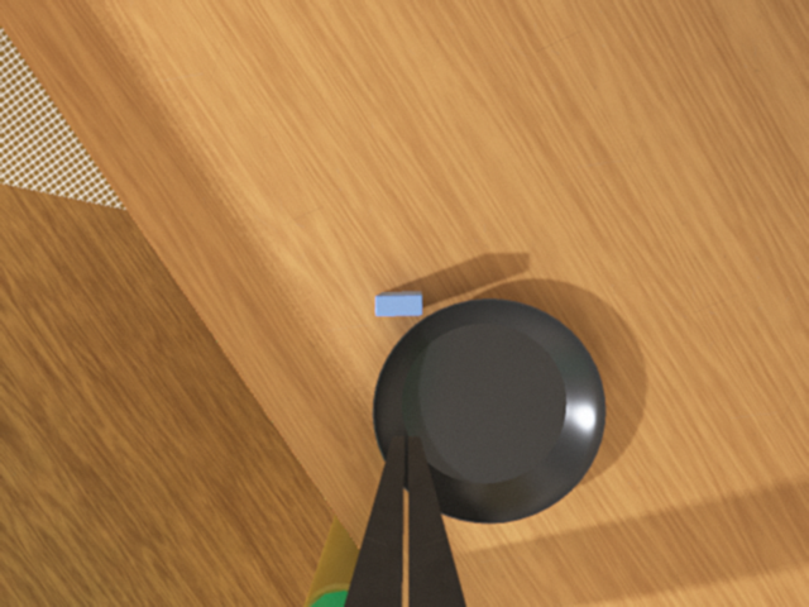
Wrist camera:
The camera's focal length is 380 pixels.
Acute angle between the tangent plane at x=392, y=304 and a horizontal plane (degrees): 0
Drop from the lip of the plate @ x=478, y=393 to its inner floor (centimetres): 2.5
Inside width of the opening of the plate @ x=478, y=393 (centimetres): 21.7
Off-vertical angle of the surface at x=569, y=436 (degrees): 51
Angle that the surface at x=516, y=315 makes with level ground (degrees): 43
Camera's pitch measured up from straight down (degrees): 5
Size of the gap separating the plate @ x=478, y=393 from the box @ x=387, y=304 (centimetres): 0.6
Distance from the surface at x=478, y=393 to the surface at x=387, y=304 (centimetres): 14.1
